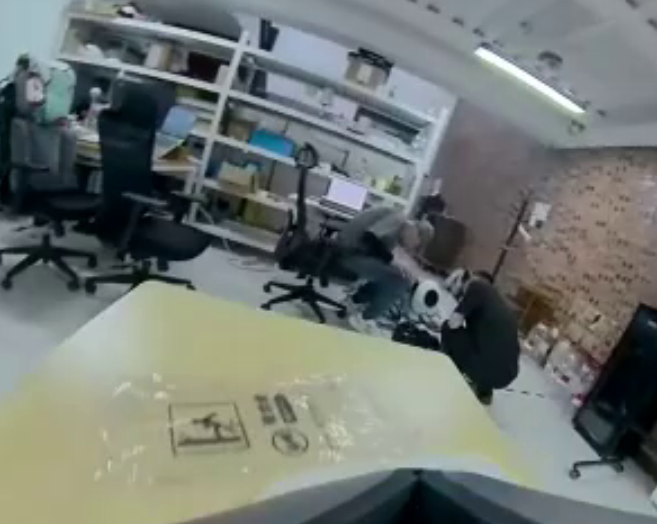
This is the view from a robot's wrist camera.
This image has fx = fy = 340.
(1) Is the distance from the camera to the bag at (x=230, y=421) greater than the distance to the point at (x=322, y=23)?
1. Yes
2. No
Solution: 2
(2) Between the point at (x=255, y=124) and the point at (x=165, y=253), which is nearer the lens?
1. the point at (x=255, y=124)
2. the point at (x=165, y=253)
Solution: 2
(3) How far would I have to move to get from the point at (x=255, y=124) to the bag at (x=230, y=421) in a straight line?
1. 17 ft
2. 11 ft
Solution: 2
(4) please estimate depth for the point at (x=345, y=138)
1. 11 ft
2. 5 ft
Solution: 1
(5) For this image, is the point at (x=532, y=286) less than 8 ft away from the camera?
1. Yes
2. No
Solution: 2
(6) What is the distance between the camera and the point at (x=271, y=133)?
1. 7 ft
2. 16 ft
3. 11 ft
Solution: 3
